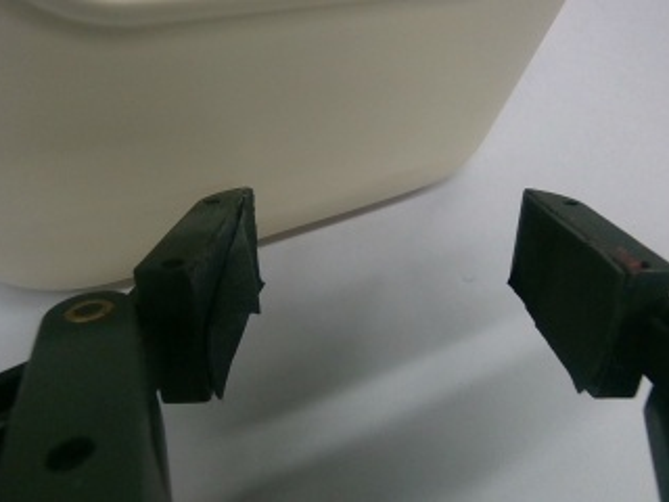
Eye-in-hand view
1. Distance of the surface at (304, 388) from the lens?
121 millimetres.
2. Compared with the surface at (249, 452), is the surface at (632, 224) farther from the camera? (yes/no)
Yes.
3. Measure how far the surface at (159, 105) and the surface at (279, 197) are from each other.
48 millimetres.
